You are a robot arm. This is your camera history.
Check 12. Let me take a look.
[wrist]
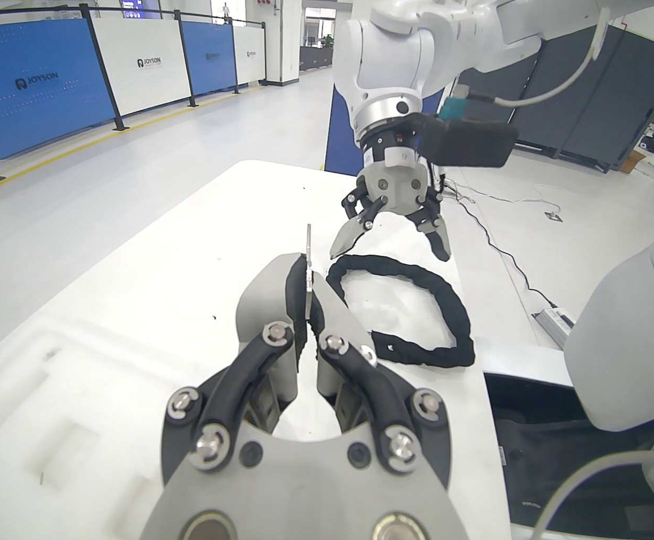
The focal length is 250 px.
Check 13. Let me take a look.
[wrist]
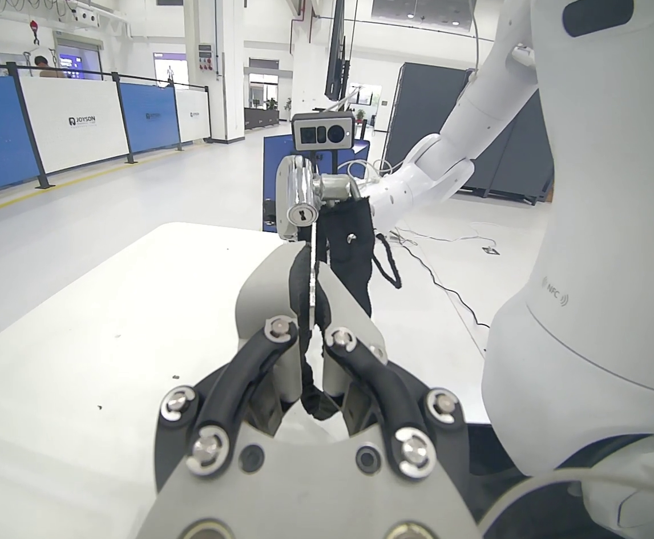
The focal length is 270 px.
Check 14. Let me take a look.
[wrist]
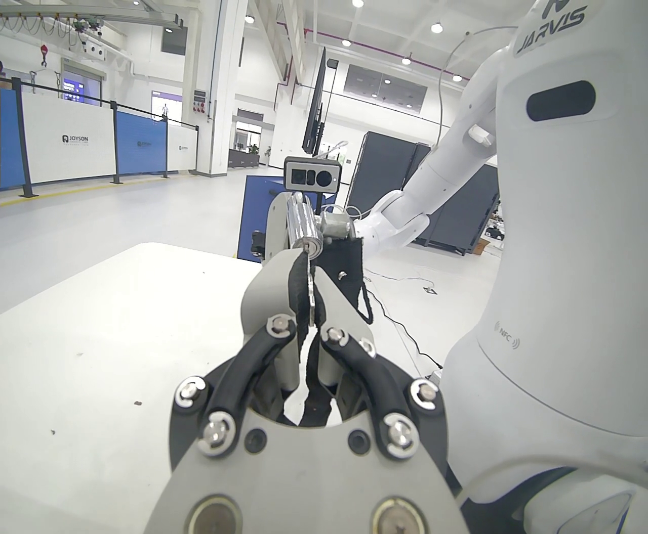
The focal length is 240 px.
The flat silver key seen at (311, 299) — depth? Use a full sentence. From the lens, the flat silver key seen at (311, 299) is about 4.6 inches away.
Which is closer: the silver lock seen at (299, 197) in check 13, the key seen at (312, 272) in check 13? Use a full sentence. The nearer to the camera, of the silver lock seen at (299, 197) in check 13 and the key seen at (312, 272) in check 13, is the key.
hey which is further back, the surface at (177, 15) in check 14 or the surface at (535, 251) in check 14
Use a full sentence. Between the surface at (177, 15) in check 14 and the surface at (535, 251) in check 14, the object deeper in the scene is the surface at (177, 15) in check 14.
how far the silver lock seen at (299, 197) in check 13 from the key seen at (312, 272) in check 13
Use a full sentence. distance from the silver lock seen at (299, 197) in check 13 to the key seen at (312, 272) in check 13 is roughly 2.0 inches
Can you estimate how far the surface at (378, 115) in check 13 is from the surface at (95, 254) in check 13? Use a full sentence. The real-world distance between the surface at (95, 254) in check 13 and the surface at (378, 115) in check 13 is approximately 230.2 inches.
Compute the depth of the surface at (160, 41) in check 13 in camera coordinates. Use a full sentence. Looking through the camera, the surface at (160, 41) in check 13 is about 185.0 inches away.
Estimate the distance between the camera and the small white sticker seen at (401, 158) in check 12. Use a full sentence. The small white sticker seen at (401, 158) in check 12 lies at roughly 10.7 inches from the camera.
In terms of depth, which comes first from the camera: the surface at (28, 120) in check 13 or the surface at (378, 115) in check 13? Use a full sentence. Of the surface at (378, 115) in check 13 and the surface at (28, 120) in check 13, the one nearer the lens is the surface at (28, 120) in check 13.
